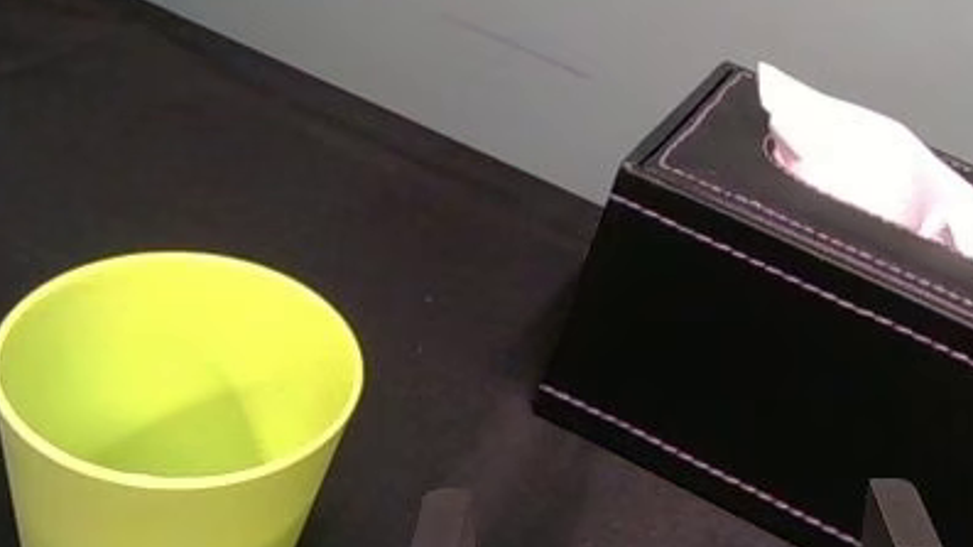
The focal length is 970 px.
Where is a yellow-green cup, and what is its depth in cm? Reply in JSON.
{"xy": [175, 388], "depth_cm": 21.1}
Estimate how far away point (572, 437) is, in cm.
31.3
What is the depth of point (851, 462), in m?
0.283
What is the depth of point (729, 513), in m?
0.305
